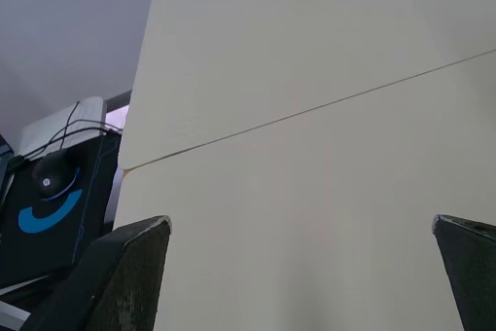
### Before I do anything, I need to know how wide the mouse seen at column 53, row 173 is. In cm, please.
6.2 cm

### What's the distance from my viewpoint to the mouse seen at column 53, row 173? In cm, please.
55.7 cm

